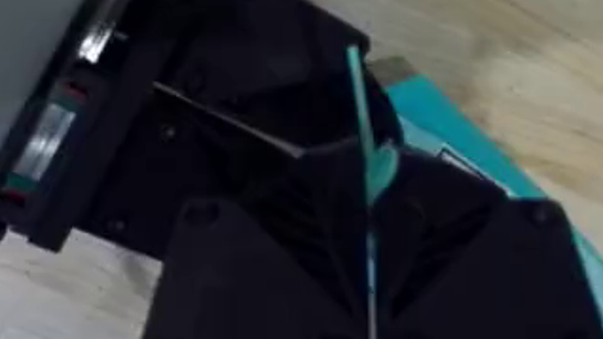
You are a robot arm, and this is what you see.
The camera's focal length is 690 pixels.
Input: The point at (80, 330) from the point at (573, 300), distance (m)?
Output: 0.241 m
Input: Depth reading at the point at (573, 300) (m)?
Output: 0.138 m
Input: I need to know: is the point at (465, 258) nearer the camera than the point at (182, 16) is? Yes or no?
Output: Yes
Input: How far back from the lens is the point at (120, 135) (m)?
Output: 0.180 m
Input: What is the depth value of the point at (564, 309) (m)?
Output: 0.136 m
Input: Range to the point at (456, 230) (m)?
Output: 0.163 m
